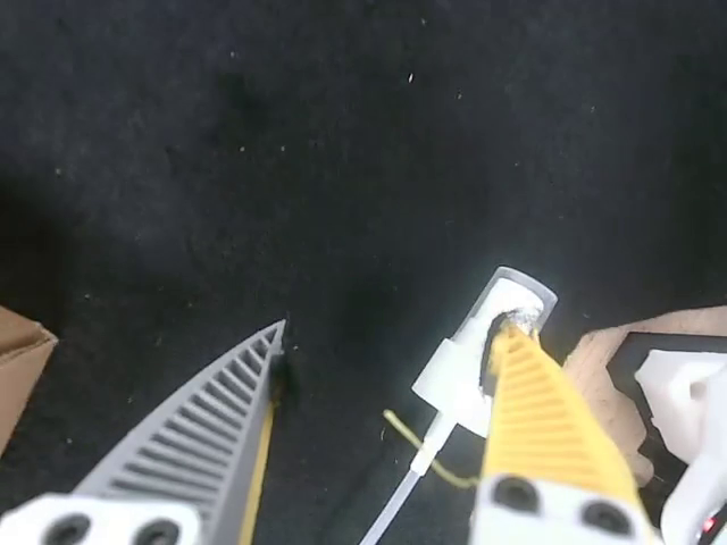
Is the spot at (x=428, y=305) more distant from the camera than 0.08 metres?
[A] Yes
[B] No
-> A
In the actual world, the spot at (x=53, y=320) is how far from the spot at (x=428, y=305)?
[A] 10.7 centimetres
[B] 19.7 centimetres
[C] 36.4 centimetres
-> A
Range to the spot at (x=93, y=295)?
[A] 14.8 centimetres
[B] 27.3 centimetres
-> A
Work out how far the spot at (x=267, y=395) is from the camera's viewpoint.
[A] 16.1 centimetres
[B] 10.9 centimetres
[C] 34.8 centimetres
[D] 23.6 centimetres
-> B
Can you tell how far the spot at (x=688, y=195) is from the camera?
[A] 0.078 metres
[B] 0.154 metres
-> B
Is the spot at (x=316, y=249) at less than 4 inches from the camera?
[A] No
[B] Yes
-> A
